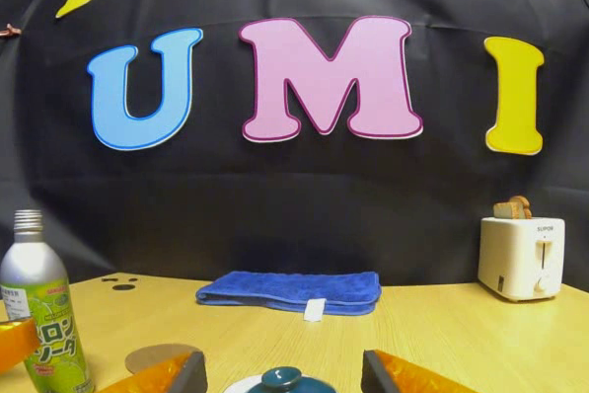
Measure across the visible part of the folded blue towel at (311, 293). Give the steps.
Actual size ~ 36.3 cm
Edges: (196, 293), (381, 293)
Size in the image = 381 - 196 = 185 px
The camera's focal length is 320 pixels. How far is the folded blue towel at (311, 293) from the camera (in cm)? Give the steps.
Depth = focal length * actual size / size in the image = 320 * 36.3 / 185 = 62.8 cm
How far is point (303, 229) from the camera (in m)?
0.706
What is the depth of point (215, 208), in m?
0.727
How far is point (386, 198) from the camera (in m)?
0.654
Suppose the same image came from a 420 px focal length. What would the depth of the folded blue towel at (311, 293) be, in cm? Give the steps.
Depth = focal length * actual size / size in the image = 420 * 36.3 / 185 = 82.4 cm
